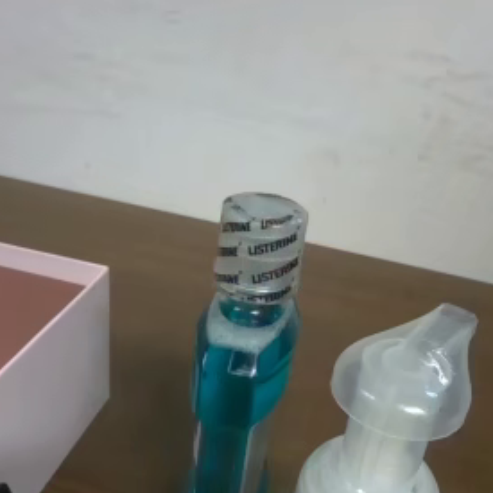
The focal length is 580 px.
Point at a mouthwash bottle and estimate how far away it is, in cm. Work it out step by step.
Position in the image: (250, 321)
Endpoints: (193, 381), (279, 397)
Apparent size = √((279 - 193)² + (397 - 381)²) = 87 px
Real size ≈ 3.3 cm
Distance from the camera = focal length · real size / apparent size = 580 · 3.3 / 87 = 22.0 cm
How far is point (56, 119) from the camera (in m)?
0.63
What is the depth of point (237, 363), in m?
0.20
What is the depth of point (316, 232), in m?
0.64
